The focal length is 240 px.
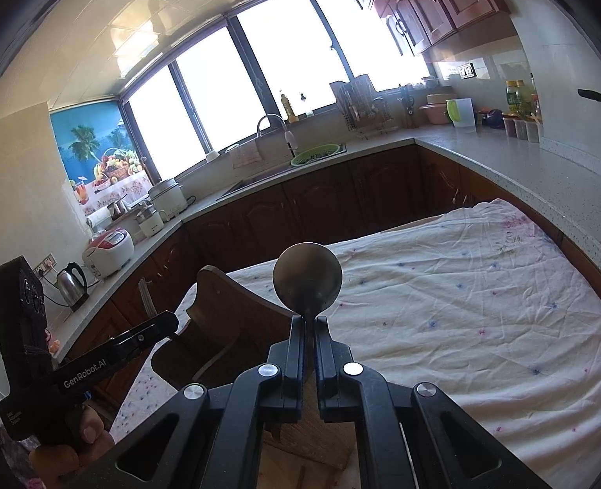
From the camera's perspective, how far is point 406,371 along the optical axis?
0.209 m

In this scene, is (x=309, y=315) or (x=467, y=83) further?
(x=467, y=83)

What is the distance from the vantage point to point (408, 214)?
1188mm

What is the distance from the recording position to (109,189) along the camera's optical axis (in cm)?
150.5

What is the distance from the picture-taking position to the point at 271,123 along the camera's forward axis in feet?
5.280

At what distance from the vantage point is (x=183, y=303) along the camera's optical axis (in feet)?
1.747

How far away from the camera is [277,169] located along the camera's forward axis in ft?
5.110

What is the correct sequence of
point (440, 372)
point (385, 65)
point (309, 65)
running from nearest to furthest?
1. point (440, 372)
2. point (385, 65)
3. point (309, 65)

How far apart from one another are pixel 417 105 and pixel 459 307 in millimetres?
1480

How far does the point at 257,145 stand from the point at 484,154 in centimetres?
148.8

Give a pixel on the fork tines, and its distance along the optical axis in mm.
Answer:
(146, 297), 167 mm

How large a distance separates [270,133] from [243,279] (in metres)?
1.395

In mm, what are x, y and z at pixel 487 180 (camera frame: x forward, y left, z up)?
(446, -458, 168)

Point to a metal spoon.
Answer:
(307, 279)

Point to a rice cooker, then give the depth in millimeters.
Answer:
(109, 252), 937 millimeters

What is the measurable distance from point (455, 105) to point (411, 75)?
34.46 inches

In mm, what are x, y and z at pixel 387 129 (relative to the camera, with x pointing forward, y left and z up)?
(1325, -538, 734)

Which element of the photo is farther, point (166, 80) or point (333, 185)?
point (166, 80)

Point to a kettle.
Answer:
(72, 287)

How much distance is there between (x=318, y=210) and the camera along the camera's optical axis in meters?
1.265

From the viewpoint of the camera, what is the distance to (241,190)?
132.3 centimetres
